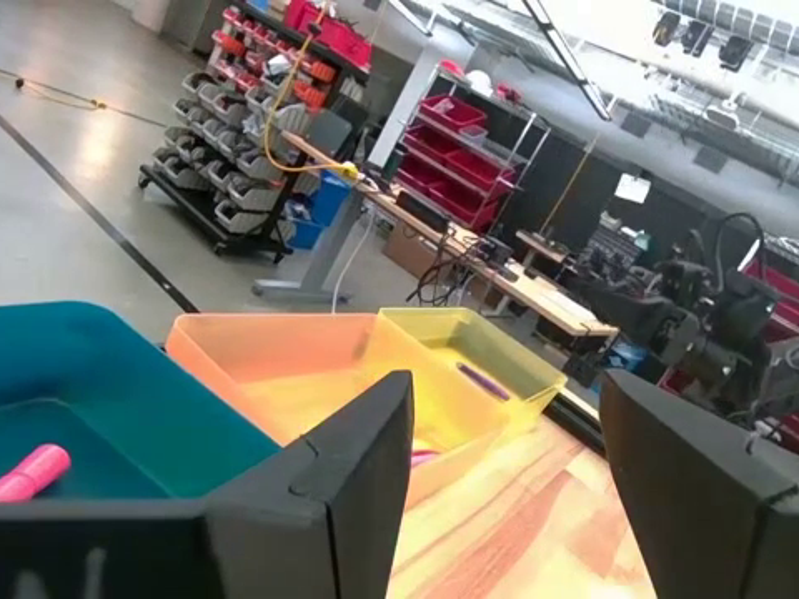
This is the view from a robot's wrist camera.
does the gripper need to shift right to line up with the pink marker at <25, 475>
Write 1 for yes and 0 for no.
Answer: 0
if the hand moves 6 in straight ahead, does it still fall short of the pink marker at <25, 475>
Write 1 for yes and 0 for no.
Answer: 0
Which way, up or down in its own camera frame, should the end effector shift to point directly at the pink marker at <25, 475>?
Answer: Down.
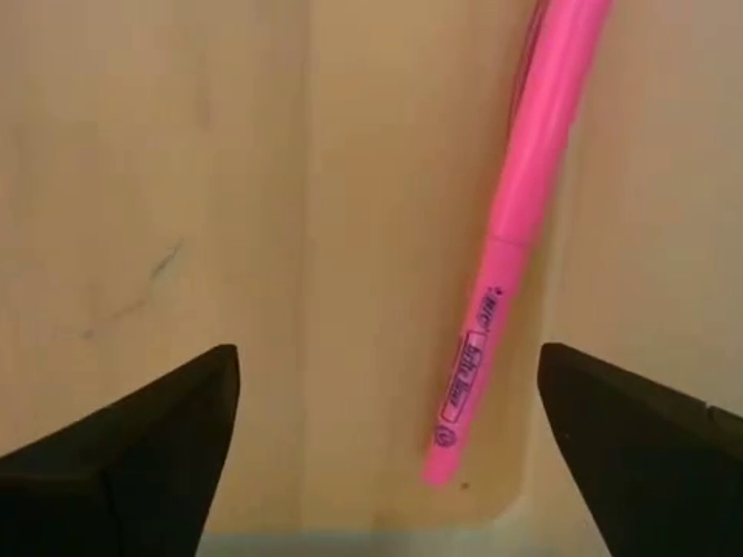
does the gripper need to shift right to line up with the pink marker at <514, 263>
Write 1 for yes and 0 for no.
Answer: 1
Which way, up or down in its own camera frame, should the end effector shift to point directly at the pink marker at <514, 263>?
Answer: Up.
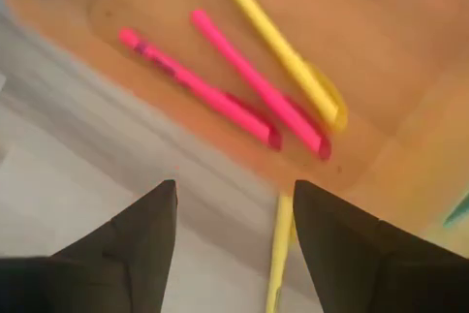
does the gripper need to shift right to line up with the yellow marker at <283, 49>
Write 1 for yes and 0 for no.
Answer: 1
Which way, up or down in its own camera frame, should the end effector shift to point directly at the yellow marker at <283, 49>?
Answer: Up.
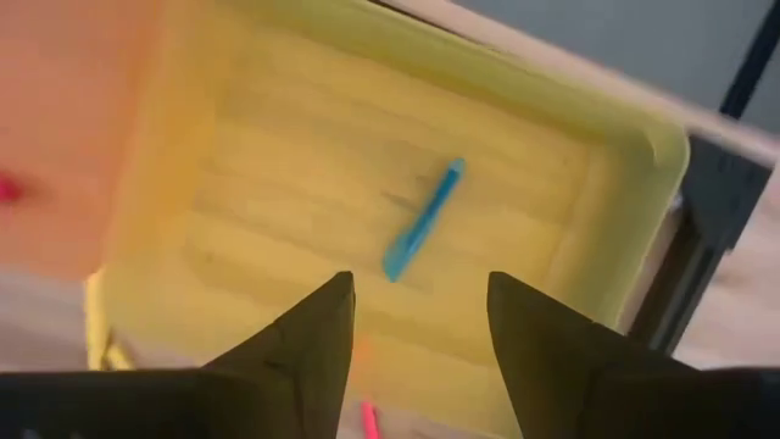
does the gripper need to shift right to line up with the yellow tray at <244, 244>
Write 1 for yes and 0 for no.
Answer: 0
